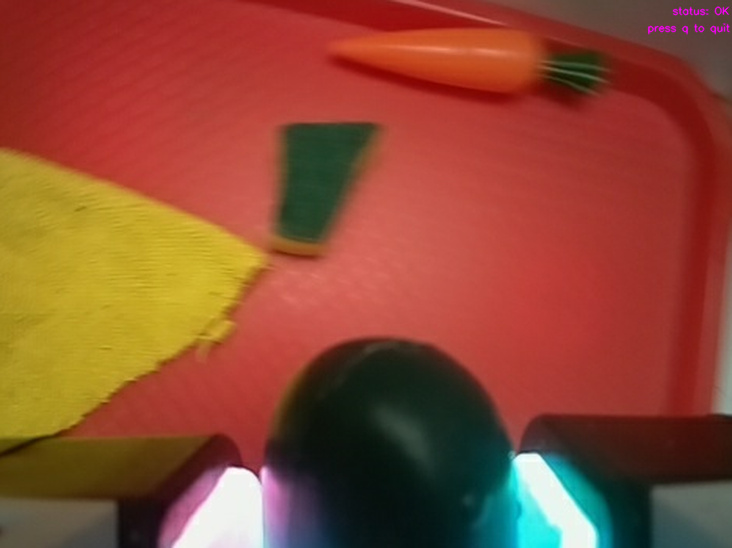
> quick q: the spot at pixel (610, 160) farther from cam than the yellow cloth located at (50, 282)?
yes
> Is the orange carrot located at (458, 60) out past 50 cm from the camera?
no
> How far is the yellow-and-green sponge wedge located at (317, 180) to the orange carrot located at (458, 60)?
I'd say 8.4 cm.
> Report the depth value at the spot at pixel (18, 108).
The spot at pixel (18, 108) sits about 21.8 cm away.
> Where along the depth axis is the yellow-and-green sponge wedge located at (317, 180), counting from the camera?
That's 23.2 cm.
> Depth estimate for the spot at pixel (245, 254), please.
About 22.5 cm from the camera.
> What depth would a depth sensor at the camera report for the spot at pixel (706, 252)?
About 24.5 cm.
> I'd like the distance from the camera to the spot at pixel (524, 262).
Its depth is about 24.3 cm.
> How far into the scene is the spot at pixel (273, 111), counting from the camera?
Looks like 23.2 cm.
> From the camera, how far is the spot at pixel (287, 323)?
Estimated at 22.8 cm.
